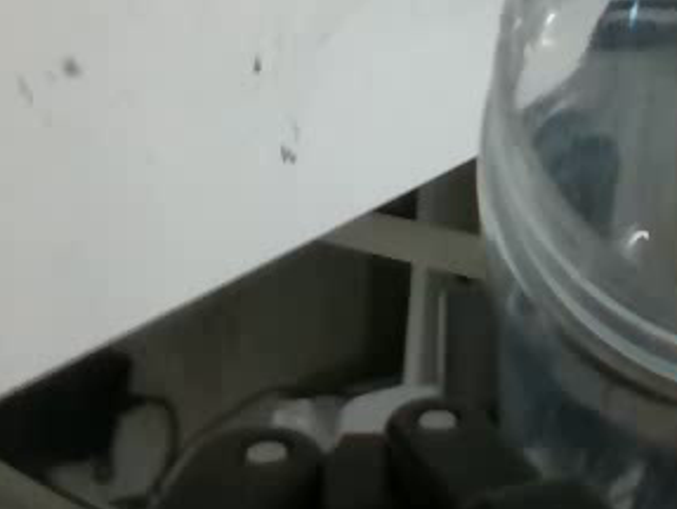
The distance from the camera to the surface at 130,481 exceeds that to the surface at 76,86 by 93.1 centimeters.
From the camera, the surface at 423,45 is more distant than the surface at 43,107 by 18.5 centimeters.
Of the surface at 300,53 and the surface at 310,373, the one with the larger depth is the surface at 310,373.
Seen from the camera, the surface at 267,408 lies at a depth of 158.2 centimeters.
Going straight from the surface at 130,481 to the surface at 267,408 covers 20.9 centimeters.
